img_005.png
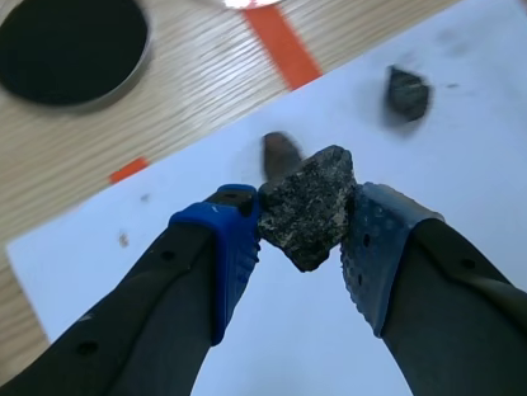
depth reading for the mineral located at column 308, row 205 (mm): 125
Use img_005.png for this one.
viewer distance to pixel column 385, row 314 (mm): 119
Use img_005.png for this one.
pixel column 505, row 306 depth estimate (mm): 80
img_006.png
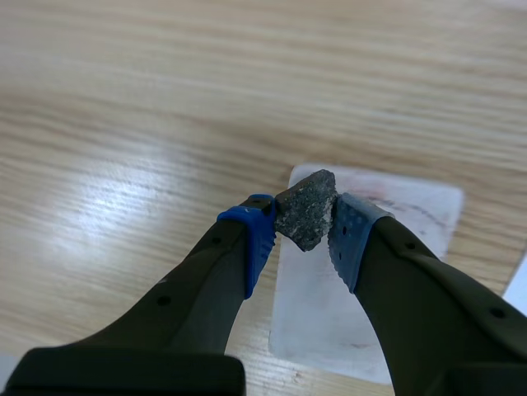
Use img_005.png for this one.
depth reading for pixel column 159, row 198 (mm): 242
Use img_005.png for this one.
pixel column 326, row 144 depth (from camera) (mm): 255
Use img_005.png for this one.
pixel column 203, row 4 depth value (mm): 266
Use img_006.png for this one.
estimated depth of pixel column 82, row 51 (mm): 136
